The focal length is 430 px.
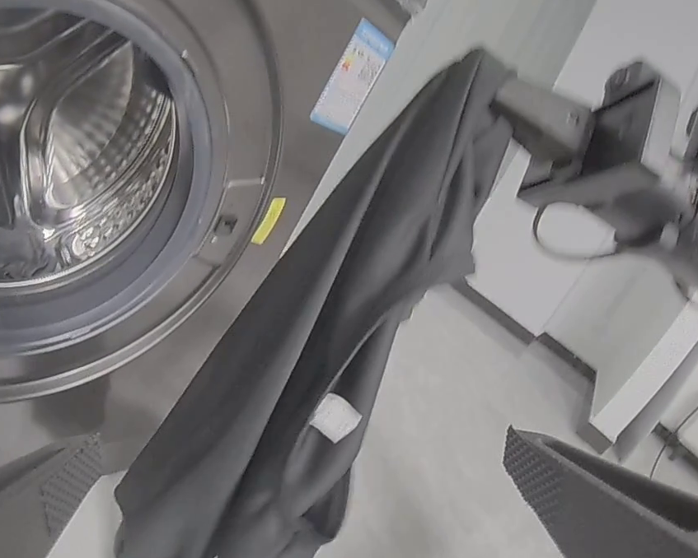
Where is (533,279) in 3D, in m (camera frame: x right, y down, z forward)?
(1.069, 0.018, 2.423)

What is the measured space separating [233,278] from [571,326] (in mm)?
2494

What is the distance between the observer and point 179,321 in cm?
45.7

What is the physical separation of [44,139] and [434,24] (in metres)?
1.231

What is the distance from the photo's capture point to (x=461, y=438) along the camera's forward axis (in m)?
1.225

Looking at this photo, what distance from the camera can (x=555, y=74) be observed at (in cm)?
220.0

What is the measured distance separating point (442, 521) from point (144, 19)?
3.342ft

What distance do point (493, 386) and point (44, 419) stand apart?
1588mm

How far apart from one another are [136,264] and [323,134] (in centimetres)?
23.5

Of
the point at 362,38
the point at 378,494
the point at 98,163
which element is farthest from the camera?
the point at 378,494

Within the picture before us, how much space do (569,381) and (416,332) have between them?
1.114 meters

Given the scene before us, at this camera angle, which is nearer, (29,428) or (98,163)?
(29,428)

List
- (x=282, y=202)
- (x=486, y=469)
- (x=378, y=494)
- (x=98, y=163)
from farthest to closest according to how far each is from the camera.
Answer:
(x=486, y=469) > (x=378, y=494) > (x=98, y=163) > (x=282, y=202)

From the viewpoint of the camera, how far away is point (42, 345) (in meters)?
0.348

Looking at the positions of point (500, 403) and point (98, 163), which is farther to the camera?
point (500, 403)

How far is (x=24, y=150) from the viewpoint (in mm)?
452

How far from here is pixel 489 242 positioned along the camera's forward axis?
253.5 cm

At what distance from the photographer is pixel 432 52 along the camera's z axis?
132.2 cm

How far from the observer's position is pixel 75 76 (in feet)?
1.460

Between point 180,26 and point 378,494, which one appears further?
point 378,494

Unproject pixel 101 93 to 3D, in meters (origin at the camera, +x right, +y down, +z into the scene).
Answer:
(-0.347, -0.259, 0.505)

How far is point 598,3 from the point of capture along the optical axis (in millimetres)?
2067

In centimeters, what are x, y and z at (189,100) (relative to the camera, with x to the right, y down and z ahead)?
(-12.5, -14.0, 30.2)
